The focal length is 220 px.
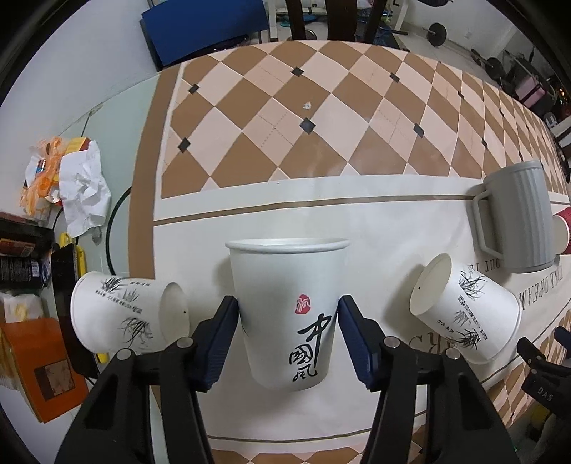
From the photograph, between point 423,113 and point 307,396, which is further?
point 423,113

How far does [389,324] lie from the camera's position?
0.501 feet

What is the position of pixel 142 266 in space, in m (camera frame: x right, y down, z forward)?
(-0.130, 0.023, 0.163)

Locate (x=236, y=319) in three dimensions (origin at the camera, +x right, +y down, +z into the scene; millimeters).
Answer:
(-27, 41, 108)

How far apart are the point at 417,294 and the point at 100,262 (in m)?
0.297

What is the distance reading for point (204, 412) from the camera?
14.7 centimetres

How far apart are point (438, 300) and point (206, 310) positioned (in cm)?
16.8

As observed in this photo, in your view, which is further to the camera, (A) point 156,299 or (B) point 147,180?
(B) point 147,180

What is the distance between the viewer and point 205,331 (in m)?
0.081

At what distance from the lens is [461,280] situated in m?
0.106

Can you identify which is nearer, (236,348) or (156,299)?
(156,299)

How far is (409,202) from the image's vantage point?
0.162m

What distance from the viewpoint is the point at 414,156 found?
0.166 metres

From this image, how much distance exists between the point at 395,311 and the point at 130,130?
0.327 metres

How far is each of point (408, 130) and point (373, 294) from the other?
15.9cm

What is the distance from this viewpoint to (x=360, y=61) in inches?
7.07

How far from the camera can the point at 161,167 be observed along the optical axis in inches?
6.77

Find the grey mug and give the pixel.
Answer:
(514, 217)
